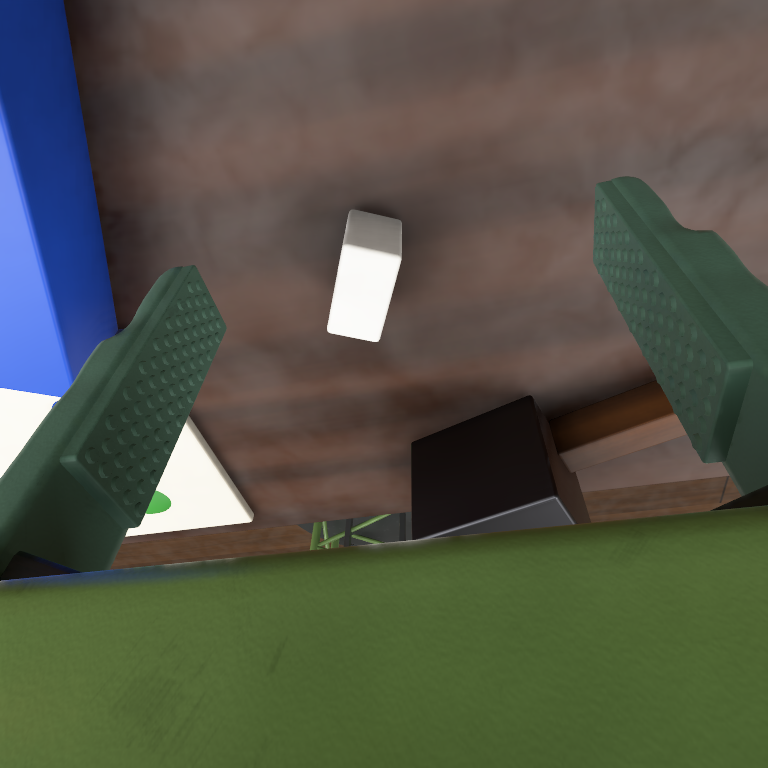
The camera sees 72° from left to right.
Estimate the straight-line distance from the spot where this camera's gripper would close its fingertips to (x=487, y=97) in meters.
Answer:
0.105

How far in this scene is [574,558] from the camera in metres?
0.045

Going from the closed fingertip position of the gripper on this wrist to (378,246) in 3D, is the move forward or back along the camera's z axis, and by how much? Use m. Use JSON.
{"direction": "forward", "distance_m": 0.068}

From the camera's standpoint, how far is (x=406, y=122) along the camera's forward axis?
0.209 metres

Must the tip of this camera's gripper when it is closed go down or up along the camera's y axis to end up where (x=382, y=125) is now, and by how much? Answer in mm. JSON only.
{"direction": "up", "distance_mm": 70}

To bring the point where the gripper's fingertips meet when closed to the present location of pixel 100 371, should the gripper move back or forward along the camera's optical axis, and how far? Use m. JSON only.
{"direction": "back", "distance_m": 0.032}

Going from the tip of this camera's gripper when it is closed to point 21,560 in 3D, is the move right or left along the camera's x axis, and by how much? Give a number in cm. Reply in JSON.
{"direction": "left", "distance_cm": 5.7}

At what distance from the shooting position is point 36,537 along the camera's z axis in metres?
0.086

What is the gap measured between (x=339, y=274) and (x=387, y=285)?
0.066 ft

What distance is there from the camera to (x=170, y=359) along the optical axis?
0.409 feet

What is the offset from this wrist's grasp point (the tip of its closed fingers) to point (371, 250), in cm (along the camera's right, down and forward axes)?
(-0.7, -2.0, 6.5)

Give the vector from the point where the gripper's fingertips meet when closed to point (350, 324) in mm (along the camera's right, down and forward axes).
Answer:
(-16, 7, 87)

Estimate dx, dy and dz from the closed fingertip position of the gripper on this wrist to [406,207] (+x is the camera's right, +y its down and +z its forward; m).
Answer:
(0.008, -0.045, 0.089)

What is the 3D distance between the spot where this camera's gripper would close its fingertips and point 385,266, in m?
0.070

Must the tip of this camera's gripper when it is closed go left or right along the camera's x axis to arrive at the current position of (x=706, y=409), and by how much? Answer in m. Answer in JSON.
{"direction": "right", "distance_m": 0.048}

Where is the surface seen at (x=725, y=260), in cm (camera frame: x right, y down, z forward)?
(5.9, -2.1, 9.2)

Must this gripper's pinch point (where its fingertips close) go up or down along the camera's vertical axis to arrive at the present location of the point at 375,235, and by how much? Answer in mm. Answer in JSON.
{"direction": "up", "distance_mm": 29}

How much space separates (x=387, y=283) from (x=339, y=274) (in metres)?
0.020

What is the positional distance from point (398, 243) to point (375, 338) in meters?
0.043

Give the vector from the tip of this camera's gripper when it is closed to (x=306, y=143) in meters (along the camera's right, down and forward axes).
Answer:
(-0.033, -0.066, 0.073)
